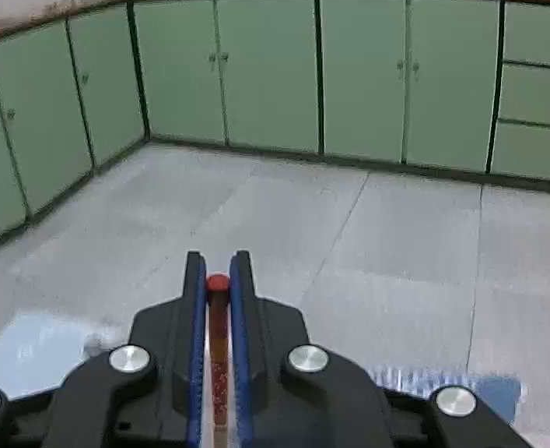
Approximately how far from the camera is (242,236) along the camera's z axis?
5.442 feet

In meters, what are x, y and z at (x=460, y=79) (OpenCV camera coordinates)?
(0.727, -0.523, 1.675)

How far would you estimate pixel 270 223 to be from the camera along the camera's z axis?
1.728m

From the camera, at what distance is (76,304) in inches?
53.54

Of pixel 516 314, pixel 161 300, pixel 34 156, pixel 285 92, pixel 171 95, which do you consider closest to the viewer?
pixel 516 314

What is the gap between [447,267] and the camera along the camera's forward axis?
4.746 feet

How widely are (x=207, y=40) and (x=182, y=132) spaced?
0.511m

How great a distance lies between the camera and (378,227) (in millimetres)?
1672

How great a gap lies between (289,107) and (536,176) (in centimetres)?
110.7

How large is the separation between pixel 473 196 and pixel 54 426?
1.922 m

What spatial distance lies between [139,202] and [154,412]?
1.890m

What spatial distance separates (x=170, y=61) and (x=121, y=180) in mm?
610

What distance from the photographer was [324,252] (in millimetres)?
1569

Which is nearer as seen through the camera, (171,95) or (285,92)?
(285,92)

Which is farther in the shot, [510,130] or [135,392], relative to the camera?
[510,130]

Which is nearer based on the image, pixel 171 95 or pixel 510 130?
pixel 510 130

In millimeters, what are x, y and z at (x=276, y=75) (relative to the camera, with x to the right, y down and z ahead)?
(13, -628, 1962)

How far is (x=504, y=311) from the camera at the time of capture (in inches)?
49.19

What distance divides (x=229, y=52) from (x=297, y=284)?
3.642 ft

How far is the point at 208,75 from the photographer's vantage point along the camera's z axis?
2.084 metres

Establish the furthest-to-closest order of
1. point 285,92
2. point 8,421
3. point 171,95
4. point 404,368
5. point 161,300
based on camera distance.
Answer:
point 171,95, point 285,92, point 161,300, point 404,368, point 8,421

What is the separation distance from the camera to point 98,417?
0.069 metres

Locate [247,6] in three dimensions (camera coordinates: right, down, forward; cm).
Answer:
(-10.0, -89.9, 183.8)
